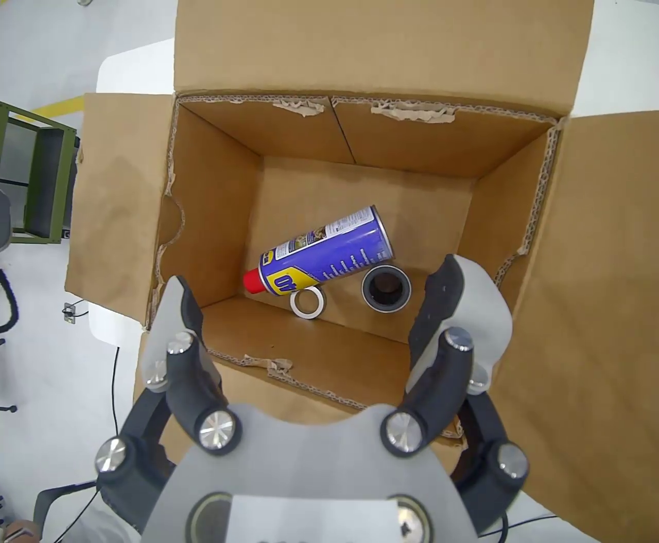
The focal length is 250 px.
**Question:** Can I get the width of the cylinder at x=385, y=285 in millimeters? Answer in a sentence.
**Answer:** To grasp the cylinder at x=385, y=285, the gripper must open about 51 mm.

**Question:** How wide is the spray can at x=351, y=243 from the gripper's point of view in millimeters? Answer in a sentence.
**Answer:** In reality, the spray can at x=351, y=243 is 60 mm wide.

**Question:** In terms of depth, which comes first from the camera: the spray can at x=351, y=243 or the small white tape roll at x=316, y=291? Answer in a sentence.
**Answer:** Between the small white tape roll at x=316, y=291 and the spray can at x=351, y=243, the nearer to the camera turns out to be the spray can.

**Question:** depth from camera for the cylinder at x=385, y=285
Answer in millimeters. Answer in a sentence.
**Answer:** In this image, the depth of the cylinder at x=385, y=285 is roughly 280 mm.

